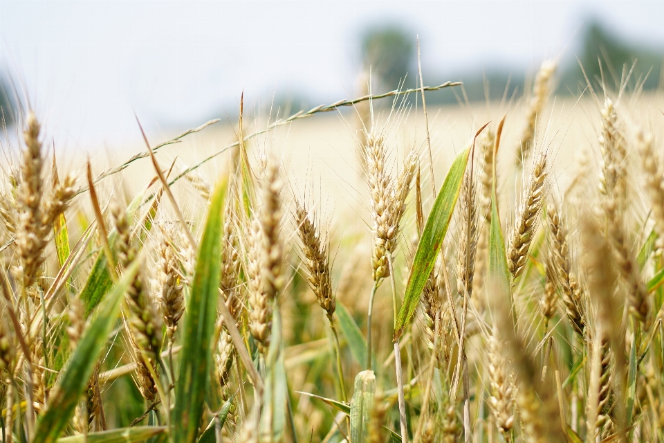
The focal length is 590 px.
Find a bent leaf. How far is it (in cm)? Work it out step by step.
Position in the image: (497, 237)
Opposite edges: (501, 120), (512, 319)
Size in pixels = sqrt((512 - 501)^2 + (319 - 120)^2) = 199 px
Real size ≈ 13.1 cm
Distance from the camera = focal length * real size / size in pixels = 590 * 13.1 / 199 = 38.8 cm
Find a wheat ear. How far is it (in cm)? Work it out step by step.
Position in the image: (526, 218)
Opposite edges: (512, 276), (544, 153)
Size in pixels = sqrt((544 - 512)^2 + (276 - 153)^2) = 127 px
Real size ≈ 8.6 cm
Distance from the camera = focal length * real size / size in pixels = 590 * 8.6 / 127 = 40.0 cm
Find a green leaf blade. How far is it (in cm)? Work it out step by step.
Position in the image: (431, 241)
Opposite edges: (395, 340), (467, 147)
Size in pixels = sqrt((467 - 395)^2 + (340 - 147)^2) = 206 px
Real size ≈ 13.7 cm
Distance from the camera = focal length * real size / size in pixels = 590 * 13.7 / 206 = 39.2 cm
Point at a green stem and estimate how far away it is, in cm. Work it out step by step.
Position in the image: (340, 368)
Opposite edges: (330, 315), (350, 428)
Size in pixels = sqrt((350 - 330)^2 + (428 - 315)^2) = 115 px
Real size ≈ 8.0 cm
Distance from the camera = focal length * real size / size in pixels = 590 * 8.0 / 115 = 41.0 cm
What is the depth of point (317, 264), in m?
0.386
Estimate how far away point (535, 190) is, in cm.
38.9
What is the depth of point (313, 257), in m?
0.384
